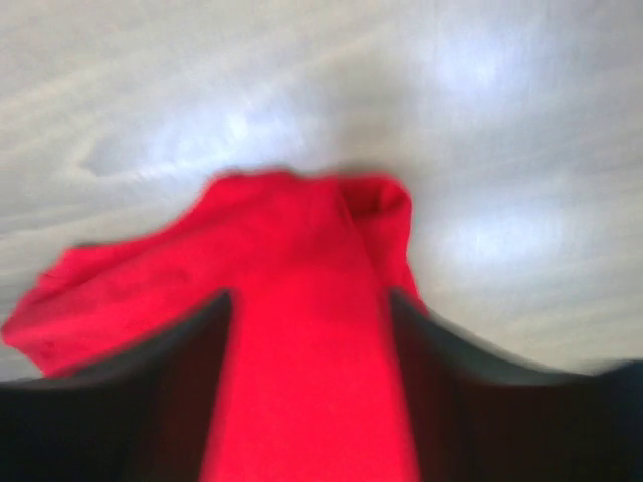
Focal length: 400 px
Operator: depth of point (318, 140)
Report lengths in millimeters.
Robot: 214 mm.
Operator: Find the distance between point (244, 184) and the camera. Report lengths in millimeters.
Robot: 226 mm.
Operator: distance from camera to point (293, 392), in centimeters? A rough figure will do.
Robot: 25 cm.
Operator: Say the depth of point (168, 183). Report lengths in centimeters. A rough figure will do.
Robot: 23 cm.
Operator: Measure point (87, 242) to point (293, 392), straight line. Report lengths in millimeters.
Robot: 165 mm.
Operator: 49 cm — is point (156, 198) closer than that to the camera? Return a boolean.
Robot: True
